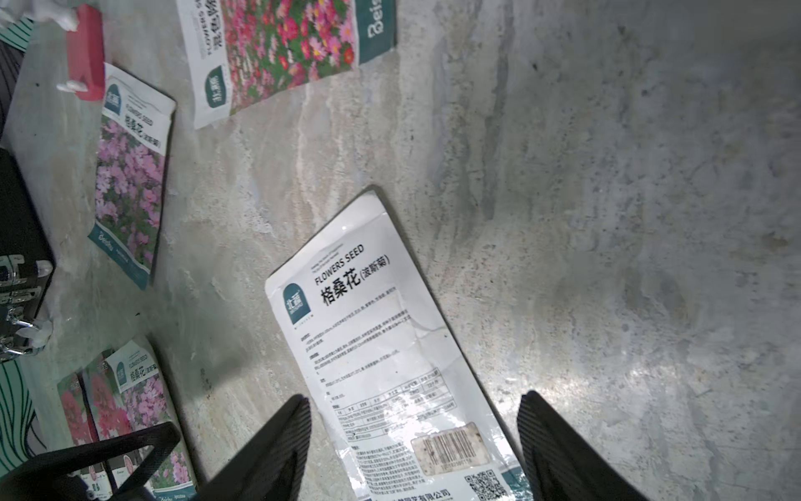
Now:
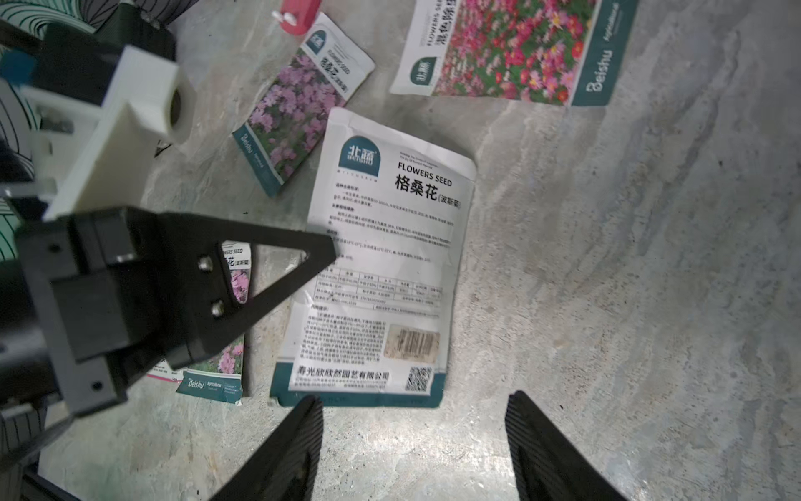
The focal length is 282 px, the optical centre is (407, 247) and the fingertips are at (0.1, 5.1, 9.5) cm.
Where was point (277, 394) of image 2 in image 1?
out of view
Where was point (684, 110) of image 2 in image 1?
[477, 14]
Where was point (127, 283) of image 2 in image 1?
out of view
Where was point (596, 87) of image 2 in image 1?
[377, 27]
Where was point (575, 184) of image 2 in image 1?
[399, 160]
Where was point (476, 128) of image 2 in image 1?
[287, 133]
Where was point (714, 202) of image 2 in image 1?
[543, 120]
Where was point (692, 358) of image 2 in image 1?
[578, 323]
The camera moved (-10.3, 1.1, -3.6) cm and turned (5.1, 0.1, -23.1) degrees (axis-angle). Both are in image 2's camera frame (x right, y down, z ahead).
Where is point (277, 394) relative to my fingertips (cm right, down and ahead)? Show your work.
Same point in image 1: out of view, so can't triangulate
Depth by eye ≈ 17.0 cm
Right of the camera ≈ -7.9 cm
Down from the camera ≈ 8.3 cm
Offset = (right, down, depth) - fingertips = (-7.9, 8.3, 17.0) - (0.1, 5.1, 9.5) = (-8.0, 3.2, 7.5) cm
Between the fingers? no
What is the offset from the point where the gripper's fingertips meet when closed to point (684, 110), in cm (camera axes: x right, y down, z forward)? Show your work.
Same point in image 1: (477, 14)
Lens distortion: small
Without the rotation = (477, 14) rotated by (-5.1, -0.1, 23.1) degrees = (548, 95)
Disparity in x = 548 - 684 = -136 px
Pixels from centre = 548 - 407 = 141 px
Depth = (focal length · move right - pixels from centre · move ahead) / disparity = (282 · (-10.3) - 141 · (-3.6)) / (-136) = (-2904.6 - (-507.6)) / (-136) = -2397 / (-136) = 17.6 cm
Right of the camera ≈ 17.4 cm
Down from the camera ≈ -8.0 cm
Offset = (right, down, depth) - fingertips = (17.4, -8.0, 17.6) - (0.1, 5.1, 9.5) = (17.3, -13.1, 8.1) cm
Between the fingers? no
